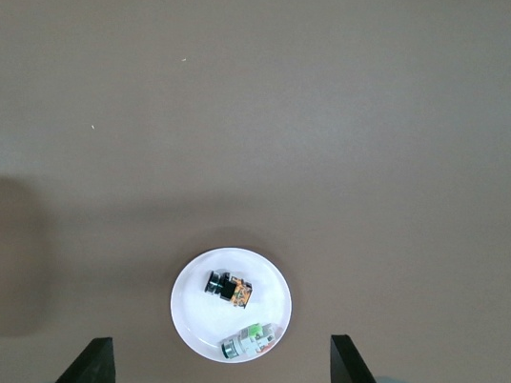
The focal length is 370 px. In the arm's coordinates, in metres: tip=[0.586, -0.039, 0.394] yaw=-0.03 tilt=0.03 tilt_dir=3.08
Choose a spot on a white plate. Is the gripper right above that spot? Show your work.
White plate: pixel (204, 319)
Where the gripper would land: (244, 218)
Gap right in the image: about -0.064 m
Gap up in the image: about -0.161 m
Image right, in the arm's axes = (cos(yaw), sin(yaw)) = (cos(-0.03), sin(-0.03)) = (1.000, -0.030)
Image up, in the arm's axes = (-sin(yaw), cos(yaw)) = (0.030, 1.000)
Move = gap right * image right + gap up * image up = -0.064 * (1.000, -0.030) + (-0.161) * (0.030, 1.000) = (-0.069, -0.159) m
Target = tip + move = (0.586, -0.039) + (-0.069, -0.159) = (0.517, -0.198) m
Length of the move = sqrt((-0.069)^2 + (-0.159)^2) = 0.173 m
Lined up (within 0.02 m)? 0.173 >= 0.02, so no
